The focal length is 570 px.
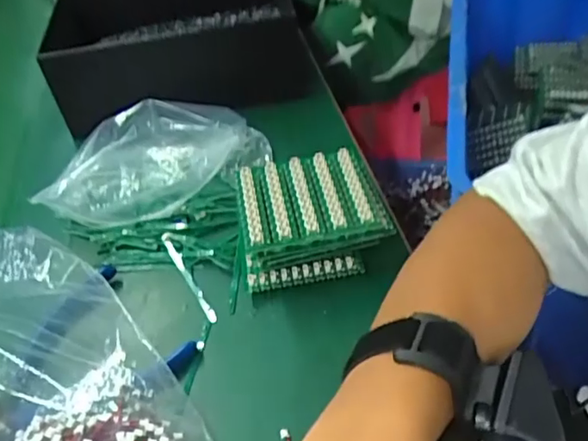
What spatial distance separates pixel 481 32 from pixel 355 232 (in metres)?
0.627

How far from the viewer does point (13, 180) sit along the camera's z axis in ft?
4.558

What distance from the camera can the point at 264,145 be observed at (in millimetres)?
506

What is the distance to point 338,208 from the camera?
38.2cm

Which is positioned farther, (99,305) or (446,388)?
(99,305)

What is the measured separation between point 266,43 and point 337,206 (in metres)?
0.277

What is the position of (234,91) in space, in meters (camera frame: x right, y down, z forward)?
(-0.077, -0.167, 0.746)

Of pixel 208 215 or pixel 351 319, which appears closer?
pixel 351 319

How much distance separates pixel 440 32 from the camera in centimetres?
115.1

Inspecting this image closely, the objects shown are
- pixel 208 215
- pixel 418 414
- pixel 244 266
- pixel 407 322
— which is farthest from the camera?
pixel 208 215

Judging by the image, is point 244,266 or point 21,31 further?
point 21,31

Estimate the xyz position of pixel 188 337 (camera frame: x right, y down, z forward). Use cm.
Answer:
(-7.0, 7.7, 38.4)

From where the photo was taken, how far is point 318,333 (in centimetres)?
36.7

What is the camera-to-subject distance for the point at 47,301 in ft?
1.118

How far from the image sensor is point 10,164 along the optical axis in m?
1.356

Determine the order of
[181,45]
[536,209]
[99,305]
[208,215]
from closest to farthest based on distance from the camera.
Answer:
1. [536,209]
2. [99,305]
3. [208,215]
4. [181,45]

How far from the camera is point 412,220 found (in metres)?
0.916

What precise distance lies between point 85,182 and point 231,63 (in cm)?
25.8

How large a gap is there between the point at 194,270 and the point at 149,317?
4.5cm

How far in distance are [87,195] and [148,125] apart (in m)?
0.079

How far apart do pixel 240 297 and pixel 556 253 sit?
20.4 centimetres

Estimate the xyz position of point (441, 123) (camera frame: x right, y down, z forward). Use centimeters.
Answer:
(48.6, -32.0, 186.2)

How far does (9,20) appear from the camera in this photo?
3.518ft
